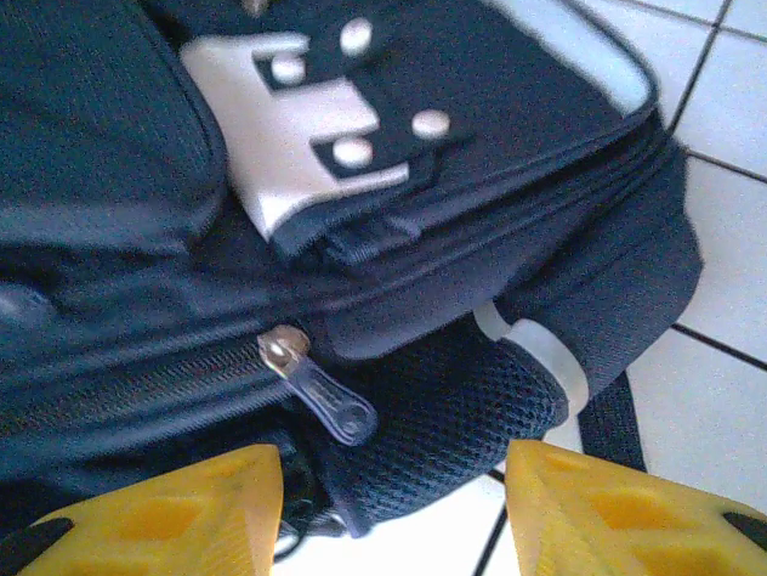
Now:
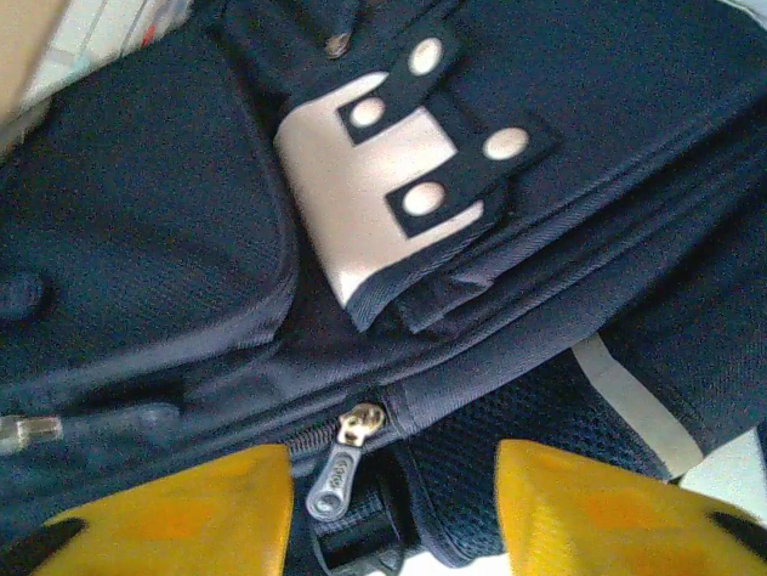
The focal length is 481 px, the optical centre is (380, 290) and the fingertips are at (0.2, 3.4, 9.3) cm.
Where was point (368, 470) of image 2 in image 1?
[270, 414]
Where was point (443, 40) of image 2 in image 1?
[374, 25]
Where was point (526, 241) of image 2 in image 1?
[452, 203]
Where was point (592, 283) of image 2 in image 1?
[501, 250]
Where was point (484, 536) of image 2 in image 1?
[396, 494]
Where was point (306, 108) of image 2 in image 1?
[218, 48]
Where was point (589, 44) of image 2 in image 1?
[494, 70]
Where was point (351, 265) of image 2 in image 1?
[275, 194]
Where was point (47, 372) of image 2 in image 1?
out of view
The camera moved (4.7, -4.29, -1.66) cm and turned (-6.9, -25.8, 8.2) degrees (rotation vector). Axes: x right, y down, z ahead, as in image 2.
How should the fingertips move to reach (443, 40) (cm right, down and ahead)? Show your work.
In image 1: (374, 25)
Lens distortion: small
With the camera's turn undone = (374, 25) rotated by (6.9, 25.8, -8.2) degrees = (562, -98)
Disparity in y = -98 - 40 = -138 px
Pixels from centre = -98 - 290 = -388 px
Depth = (focal length * move down - pixels from centre * move ahead) / disparity = (481 * (-4.29) - (-388) * (-1.66)) / (-138) = (-2063.49 - 644.08) / (-138) = -2707.57 / (-138) = 19.6 cm
Right of the camera = (x - centre x) * depth / focal length = (443 - 380) * 19.6 / 481 = 2.6 cm
Down from the camera = (y - centre y) * depth / focal length = (40 - 290) * 19.6 / 481 = -10.2 cm
Offset = (right, down, depth) - fingertips = (2.6, -10.2, 19.6) - (0.2, 3.4, 9.3) = (2.4, -13.6, 10.3) cm
Between the fingers? no
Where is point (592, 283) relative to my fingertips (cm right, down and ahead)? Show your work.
In image 1: (501, 250)
Lens distortion: small
With the camera's turn undone = (501, 250) rotated by (6.9, 25.8, -8.2) degrees = (774, 131)
Disparity in x = 774 - 592 = 182 px
Pixels from centre = 774 - 380 = 394 px
Depth = (focal length * move right - pixels from centre * move ahead) / disparity = (481 * 4.7 - 394 * (-1.66)) / 182 = (2260.7 - (-654.04)) / 182 = 2914.74 / 182 = 16.0 cm
Right of the camera = (x - centre x) * depth / focal length = (592 - 380) * 16.0 / 481 = 7.1 cm
Down from the camera = (y - centre y) * depth / focal length = (283 - 290) * 16.0 / 481 = -0.2 cm
Offset = (right, down, depth) - fingertips = (7.1, -0.2, 16.0) - (0.2, 3.4, 9.3) = (6.9, -3.6, 6.7) cm
Between the fingers? no
